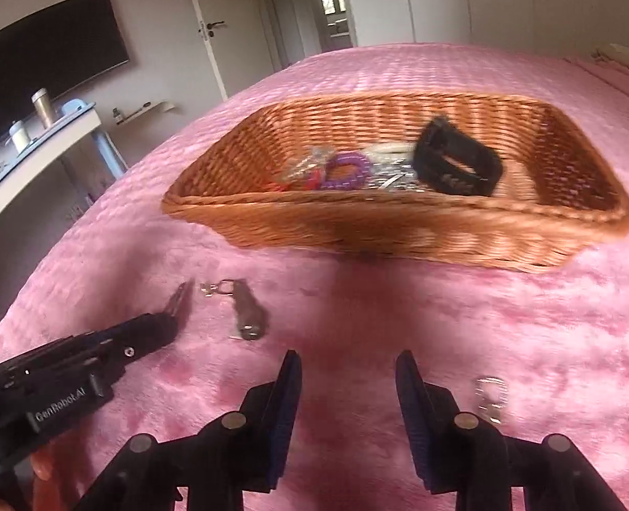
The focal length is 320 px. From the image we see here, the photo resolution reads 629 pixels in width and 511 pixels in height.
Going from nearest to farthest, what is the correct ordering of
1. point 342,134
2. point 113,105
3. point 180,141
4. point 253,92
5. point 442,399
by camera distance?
point 442,399 → point 342,134 → point 180,141 → point 253,92 → point 113,105

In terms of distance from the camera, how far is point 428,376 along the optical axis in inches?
5.08

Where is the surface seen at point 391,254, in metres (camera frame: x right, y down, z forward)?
(0.046, -0.001, 0.186)

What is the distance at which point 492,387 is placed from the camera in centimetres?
11.5

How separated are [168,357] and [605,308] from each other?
0.26m

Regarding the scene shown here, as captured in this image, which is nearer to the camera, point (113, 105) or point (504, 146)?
point (504, 146)

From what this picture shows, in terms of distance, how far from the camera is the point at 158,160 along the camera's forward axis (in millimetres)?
496

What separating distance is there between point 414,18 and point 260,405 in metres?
2.10

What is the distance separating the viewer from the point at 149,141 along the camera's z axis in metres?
1.64

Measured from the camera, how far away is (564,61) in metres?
0.74

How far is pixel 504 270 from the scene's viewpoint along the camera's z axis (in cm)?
16.1

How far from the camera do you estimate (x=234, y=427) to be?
72mm

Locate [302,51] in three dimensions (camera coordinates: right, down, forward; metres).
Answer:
(-0.216, -2.507, 3.328)

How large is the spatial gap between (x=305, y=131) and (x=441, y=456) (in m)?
0.31

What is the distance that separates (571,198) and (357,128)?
20.0 centimetres

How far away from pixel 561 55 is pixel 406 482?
2.26m

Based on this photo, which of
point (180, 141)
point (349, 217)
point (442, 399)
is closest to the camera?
point (442, 399)

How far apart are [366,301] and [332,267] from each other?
3.6 cm

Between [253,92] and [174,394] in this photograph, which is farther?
[253,92]

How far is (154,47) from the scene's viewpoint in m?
1.48

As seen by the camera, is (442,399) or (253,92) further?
(253,92)

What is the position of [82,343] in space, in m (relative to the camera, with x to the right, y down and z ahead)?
(-0.143, 0.048, 0.149)

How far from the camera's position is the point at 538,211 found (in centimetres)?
10.9
